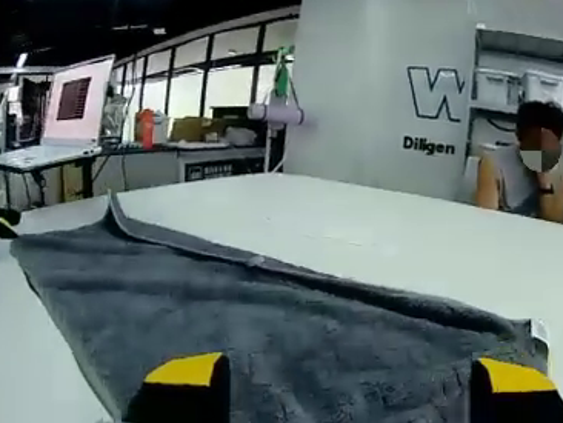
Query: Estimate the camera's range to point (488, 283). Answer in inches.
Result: 15.2 in.
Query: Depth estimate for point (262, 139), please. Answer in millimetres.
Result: 3285 mm.
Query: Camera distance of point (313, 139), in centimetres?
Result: 335.4 cm.
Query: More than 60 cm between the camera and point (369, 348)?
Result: Nope.
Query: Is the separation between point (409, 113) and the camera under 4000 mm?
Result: Yep.
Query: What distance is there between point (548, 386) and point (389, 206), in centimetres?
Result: 82.7 cm.
